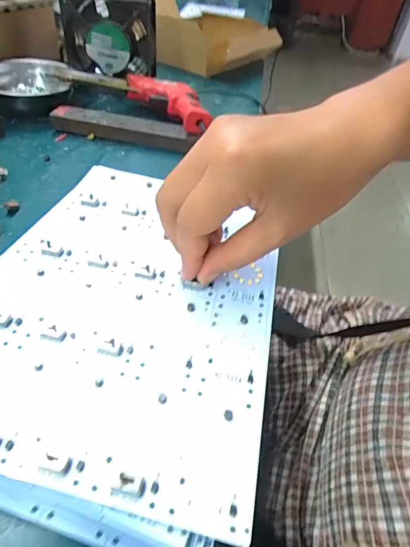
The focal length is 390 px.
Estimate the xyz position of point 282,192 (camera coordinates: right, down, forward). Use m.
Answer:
(0.038, -0.040, 0.192)

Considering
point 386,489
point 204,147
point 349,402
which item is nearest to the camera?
point 204,147

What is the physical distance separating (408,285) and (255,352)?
1.618 meters

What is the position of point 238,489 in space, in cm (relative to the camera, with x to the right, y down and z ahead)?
(1.3, 8.8, 16.4)

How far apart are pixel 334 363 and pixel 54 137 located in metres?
0.385

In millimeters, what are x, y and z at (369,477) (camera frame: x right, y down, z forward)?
(95, 118, 237)

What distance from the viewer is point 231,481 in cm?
16.6

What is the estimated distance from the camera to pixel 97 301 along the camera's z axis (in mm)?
229

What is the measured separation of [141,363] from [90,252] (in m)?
0.090

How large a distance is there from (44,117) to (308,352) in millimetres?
406

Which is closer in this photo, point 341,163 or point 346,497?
point 341,163

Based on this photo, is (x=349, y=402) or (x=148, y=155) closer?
(x=349, y=402)

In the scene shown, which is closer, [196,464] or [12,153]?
[196,464]

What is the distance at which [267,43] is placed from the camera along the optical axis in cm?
67.6

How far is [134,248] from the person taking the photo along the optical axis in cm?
26.4

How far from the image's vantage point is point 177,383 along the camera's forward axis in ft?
0.646

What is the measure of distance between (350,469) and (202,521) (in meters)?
0.133

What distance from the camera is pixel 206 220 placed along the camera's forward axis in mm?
199

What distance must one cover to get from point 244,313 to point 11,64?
479 millimetres

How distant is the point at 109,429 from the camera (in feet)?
0.577

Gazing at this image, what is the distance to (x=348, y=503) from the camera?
0.240 m

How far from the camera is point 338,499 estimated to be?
249mm

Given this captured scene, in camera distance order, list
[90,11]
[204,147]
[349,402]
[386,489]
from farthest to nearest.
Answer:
[90,11]
[349,402]
[386,489]
[204,147]
